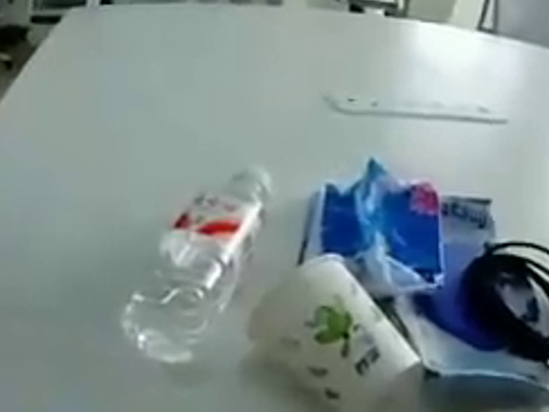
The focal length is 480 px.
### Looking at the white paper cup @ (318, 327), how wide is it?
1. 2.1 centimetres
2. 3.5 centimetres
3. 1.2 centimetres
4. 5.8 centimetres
4. 5.8 centimetres

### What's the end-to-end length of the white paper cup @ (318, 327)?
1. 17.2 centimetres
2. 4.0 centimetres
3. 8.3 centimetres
3. 8.3 centimetres

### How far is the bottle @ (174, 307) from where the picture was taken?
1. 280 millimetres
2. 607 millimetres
1. 280 millimetres

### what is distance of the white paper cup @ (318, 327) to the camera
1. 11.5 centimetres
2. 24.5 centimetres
2. 24.5 centimetres

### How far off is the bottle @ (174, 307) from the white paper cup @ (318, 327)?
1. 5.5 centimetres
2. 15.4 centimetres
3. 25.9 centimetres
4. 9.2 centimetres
4. 9.2 centimetres

